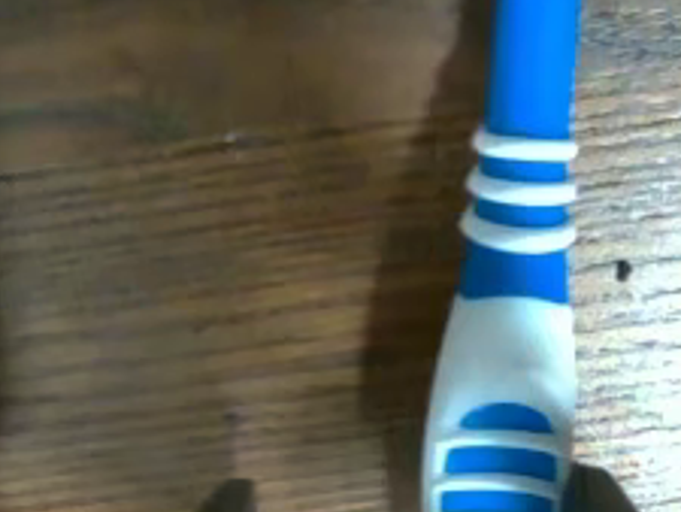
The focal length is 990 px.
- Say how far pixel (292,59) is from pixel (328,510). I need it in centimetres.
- 4.8 centimetres
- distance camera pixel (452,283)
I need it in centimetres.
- 9.2 centimetres
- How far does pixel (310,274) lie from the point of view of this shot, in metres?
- 0.091 metres
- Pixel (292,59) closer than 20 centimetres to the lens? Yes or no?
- yes
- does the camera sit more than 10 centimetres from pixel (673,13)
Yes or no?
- no
